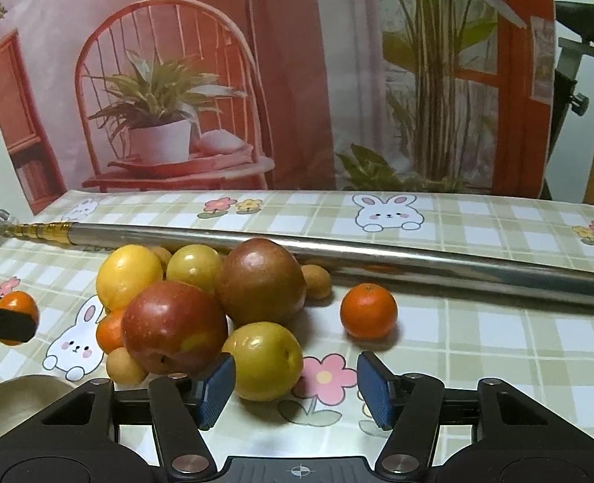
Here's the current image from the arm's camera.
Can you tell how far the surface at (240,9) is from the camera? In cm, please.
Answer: About 53.5 cm
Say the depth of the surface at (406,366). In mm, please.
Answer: About 225 mm
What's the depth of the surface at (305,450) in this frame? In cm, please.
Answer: About 18.6 cm
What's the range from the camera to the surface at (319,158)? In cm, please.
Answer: About 68.1 cm
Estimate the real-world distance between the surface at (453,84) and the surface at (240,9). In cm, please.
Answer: About 39.3 cm
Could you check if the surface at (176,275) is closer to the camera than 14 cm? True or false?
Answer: False
